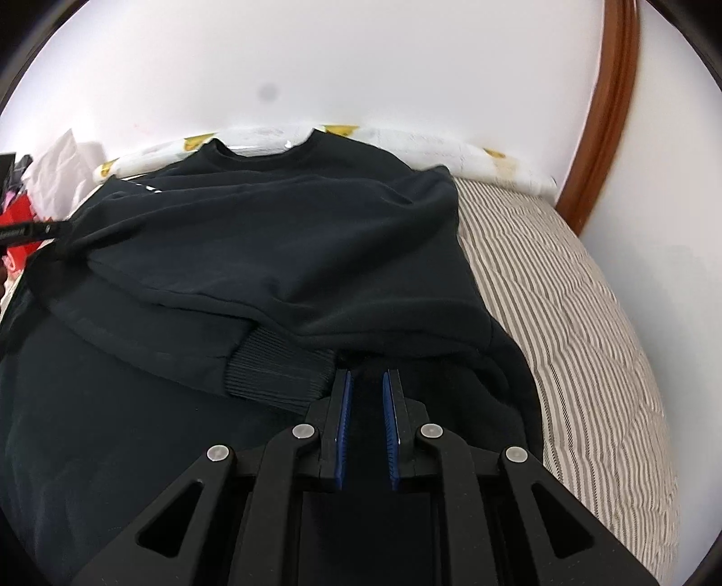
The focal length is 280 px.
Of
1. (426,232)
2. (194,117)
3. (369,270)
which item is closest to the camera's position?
(369,270)

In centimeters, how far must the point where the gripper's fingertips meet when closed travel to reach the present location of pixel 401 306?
4.2

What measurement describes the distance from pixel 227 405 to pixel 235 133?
42.5 cm

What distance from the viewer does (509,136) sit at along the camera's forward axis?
36.5cm

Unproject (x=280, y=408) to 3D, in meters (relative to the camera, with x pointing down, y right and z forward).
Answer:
(0.047, -0.040, 0.121)

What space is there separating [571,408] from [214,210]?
30.8cm

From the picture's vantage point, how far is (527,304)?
0.667 feet

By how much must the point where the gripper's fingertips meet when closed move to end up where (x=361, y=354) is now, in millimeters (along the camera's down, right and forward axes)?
(-12, -3, 12)

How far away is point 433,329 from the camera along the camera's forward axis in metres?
0.137

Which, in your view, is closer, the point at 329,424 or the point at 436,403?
the point at 329,424

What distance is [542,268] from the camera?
243 millimetres

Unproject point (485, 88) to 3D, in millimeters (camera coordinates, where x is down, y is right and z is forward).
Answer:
(-349, 191, 310)

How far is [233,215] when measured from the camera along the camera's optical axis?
0.648 feet

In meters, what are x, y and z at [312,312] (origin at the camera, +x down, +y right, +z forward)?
(0.003, -0.028, 0.143)

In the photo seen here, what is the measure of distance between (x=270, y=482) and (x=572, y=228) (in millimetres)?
603

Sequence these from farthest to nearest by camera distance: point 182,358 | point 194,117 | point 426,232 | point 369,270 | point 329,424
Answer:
point 194,117
point 426,232
point 369,270
point 182,358
point 329,424

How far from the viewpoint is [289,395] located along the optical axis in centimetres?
11.9

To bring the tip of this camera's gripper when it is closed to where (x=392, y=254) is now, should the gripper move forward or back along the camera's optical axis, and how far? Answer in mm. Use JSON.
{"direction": "forward", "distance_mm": 53}

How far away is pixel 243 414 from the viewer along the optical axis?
0.119 metres

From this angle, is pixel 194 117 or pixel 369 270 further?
pixel 194 117

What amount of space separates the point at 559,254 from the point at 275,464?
0.348 metres

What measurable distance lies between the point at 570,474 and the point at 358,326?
15.9 centimetres

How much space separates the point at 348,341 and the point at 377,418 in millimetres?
41

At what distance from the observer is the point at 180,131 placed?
348 mm

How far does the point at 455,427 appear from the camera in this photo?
12.1 centimetres

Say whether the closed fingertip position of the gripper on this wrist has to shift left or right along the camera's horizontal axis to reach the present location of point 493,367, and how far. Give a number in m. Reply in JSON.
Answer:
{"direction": "right", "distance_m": 0.068}
